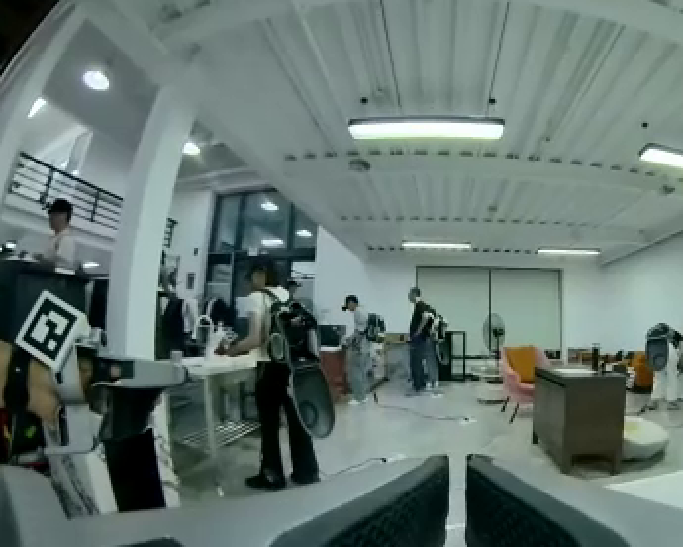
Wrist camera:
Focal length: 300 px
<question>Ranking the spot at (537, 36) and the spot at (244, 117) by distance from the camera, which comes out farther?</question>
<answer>The spot at (244, 117).</answer>
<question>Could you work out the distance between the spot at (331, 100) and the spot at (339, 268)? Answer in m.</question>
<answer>4.43 meters.</answer>
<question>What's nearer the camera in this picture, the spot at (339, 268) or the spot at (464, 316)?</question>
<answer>The spot at (464, 316).</answer>
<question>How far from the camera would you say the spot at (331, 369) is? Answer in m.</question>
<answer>4.34 meters.</answer>
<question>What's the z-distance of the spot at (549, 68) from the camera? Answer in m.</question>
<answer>1.58 meters.</answer>
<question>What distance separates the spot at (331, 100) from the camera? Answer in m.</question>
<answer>2.50 meters.</answer>
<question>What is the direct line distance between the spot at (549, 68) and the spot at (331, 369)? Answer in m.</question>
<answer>4.30 meters.</answer>
